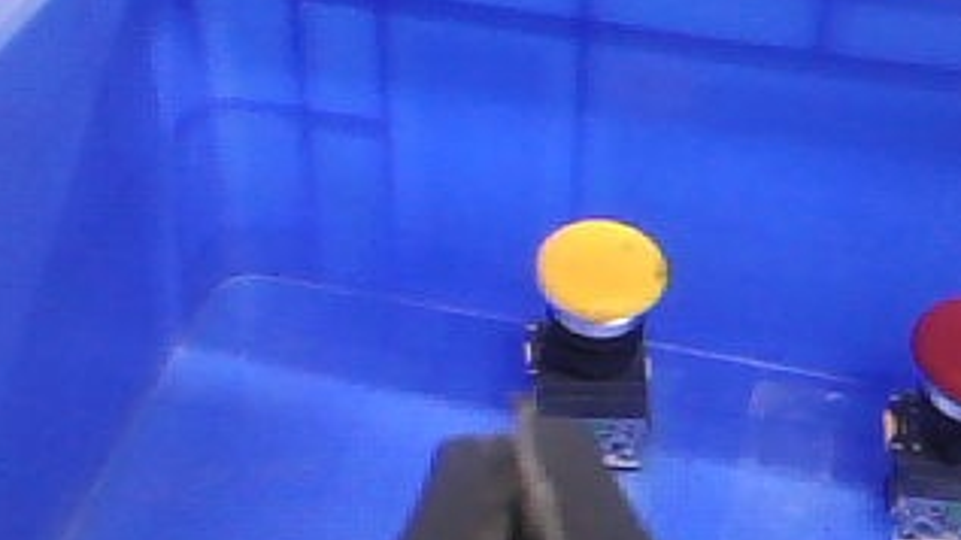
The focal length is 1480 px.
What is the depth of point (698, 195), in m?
0.450
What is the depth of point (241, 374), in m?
0.481
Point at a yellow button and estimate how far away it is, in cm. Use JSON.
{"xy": [601, 271], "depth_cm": 41.4}
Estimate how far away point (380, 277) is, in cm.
50.2
